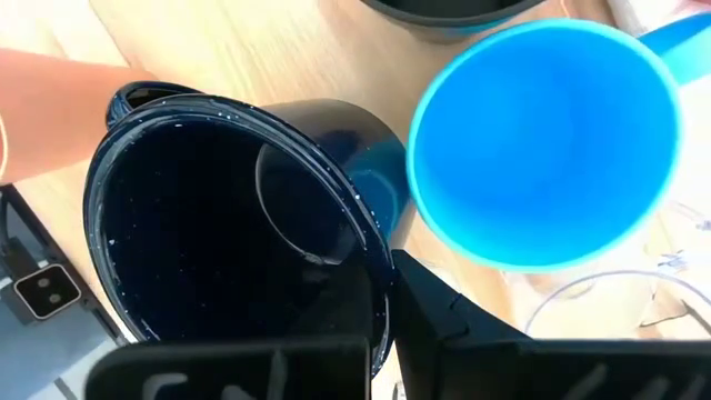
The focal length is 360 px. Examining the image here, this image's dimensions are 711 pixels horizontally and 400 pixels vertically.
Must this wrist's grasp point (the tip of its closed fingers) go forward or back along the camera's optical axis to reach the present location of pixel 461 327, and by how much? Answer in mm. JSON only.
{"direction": "back", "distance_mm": 47}

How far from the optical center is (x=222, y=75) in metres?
0.231

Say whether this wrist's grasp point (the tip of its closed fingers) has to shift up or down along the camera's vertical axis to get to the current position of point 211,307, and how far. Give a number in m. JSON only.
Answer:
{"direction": "down", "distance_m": 0.022}

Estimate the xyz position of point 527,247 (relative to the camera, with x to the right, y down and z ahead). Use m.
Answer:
(0.070, 0.018, 0.143)

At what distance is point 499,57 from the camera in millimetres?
153

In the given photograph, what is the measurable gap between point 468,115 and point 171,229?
160 mm

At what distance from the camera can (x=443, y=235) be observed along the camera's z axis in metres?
0.131

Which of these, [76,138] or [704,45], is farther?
[76,138]

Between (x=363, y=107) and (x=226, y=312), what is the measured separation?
0.140 m

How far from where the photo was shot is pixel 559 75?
16.2cm

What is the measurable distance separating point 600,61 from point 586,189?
53mm

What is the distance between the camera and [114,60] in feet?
0.959

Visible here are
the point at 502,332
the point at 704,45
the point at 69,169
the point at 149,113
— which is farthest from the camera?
the point at 69,169

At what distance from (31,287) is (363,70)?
37.1cm

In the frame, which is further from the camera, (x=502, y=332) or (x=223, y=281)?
(x=223, y=281)

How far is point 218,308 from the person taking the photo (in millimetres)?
141

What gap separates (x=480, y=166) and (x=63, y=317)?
418 millimetres

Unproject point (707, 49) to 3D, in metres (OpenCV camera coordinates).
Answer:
(0.110, -0.048, 0.111)

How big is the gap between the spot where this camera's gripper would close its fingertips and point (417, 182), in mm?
35

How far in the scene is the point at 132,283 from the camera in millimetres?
123

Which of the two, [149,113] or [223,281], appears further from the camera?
[223,281]

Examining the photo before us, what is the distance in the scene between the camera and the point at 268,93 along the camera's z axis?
0.749 feet

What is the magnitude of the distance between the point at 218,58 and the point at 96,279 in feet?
0.950

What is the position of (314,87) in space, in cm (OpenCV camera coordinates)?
(-2.3, -7.1, 22.0)

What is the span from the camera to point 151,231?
0.131 meters

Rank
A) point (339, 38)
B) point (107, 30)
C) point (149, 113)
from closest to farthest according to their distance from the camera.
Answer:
point (149, 113), point (339, 38), point (107, 30)

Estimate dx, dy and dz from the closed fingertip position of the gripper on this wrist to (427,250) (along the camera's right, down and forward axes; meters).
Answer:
(0.040, 0.013, 0.131)
